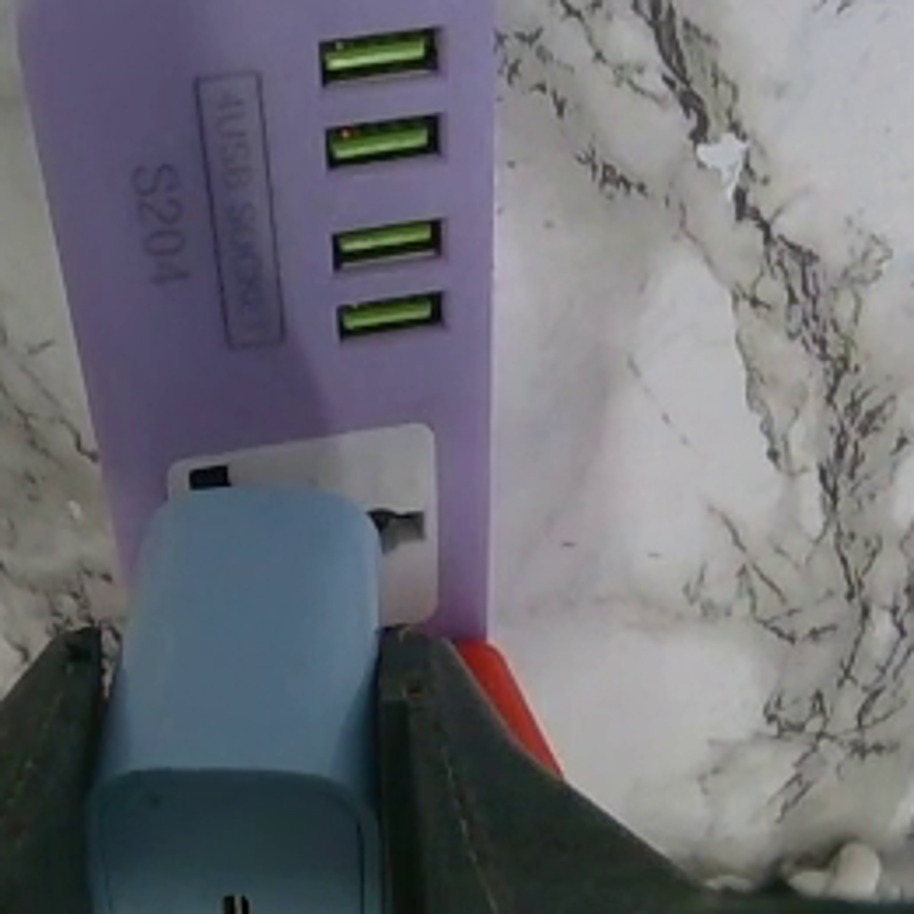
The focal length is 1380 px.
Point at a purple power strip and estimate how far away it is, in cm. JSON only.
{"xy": [253, 26], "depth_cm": 13.8}
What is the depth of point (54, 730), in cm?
11.0
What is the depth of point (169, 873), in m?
0.122
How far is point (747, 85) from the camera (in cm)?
18.6
